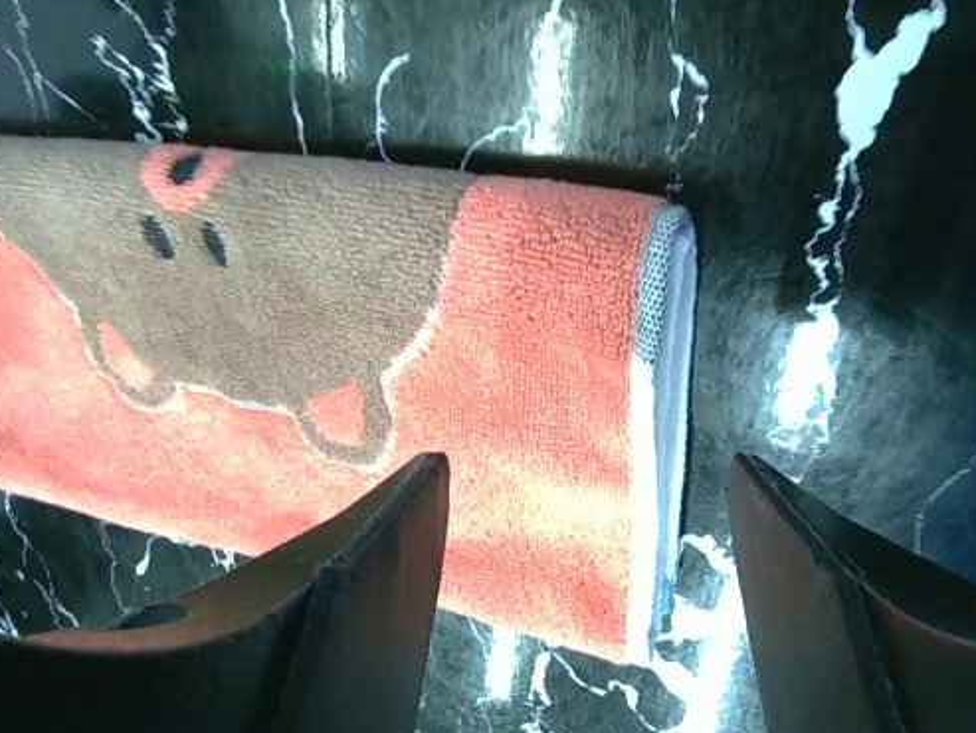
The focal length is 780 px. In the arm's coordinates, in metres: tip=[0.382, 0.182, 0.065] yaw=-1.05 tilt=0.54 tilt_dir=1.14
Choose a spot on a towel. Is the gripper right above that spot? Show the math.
Towel: pixel (212, 339)
Spot straight below the gripper: (628, 407)
Gap right in the image ≈ -0.121 m
Gap up in the image ≈ -0.002 m
Image right, in the arm's axes = (cos(yaw), sin(yaw)) = (cos(-1.05), sin(-1.05)) = (0.498, -0.867)
Image up, in the arm's axes = (-sin(yaw), cos(yaw)) = (0.867, 0.498)
Move = gap right × image right + gap up × image up = -0.121 × (0.498, -0.867) + (-0.002) × (0.867, 0.498) = (-0.062, 0.104) m
Target = tip + move = (0.382, 0.182) + (-0.062, 0.104) = (0.320, 0.286) m
Distance to move = √((-0.062)² + 0.104²) = 0.121 m
Lined up (within 0.02 m)? 0.121 ≥ 0.02, so no
